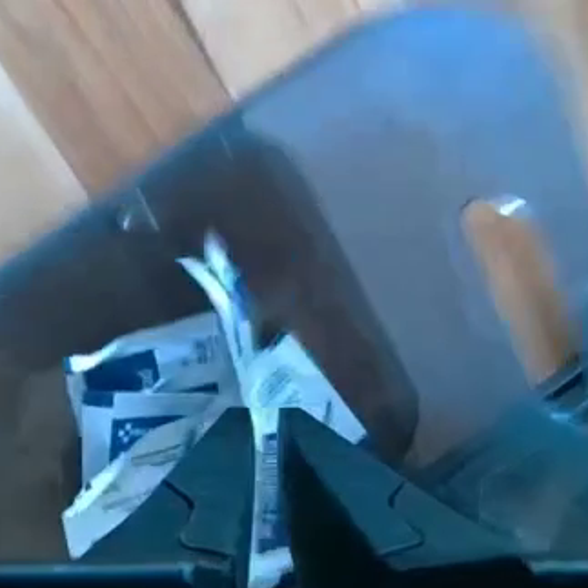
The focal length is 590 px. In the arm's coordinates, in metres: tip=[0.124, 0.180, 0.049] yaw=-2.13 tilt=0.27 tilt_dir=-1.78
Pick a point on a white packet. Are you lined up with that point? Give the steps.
White packet: pixel (121, 415)
Spot straight below the gripper: (204, 344)
Gap right in the image ≈ -0.024 m
Gap up in the image ≈ -0.017 m
Image right, in the arm's axes = (cos(yaw), sin(yaw)) = (cos(-2.13), sin(-2.13)) = (-0.531, -0.848)
Image up, in the arm's axes = (-sin(yaw), cos(yaw)) = (0.848, -0.531)
Move = gap right · image right + gap up · image up = -0.024 · (-0.531, -0.848) + (-0.017) · (0.848, -0.531) = (-0.002, 0.029) m
Goal = tip + move = (0.124, 0.180) + (-0.002, 0.029) = (0.122, 0.209) m
Length of the move = √((-0.002)² + 0.029²) = 0.029 m
Lined up (within 0.02 m)? 0.029 ≥ 0.02, so no
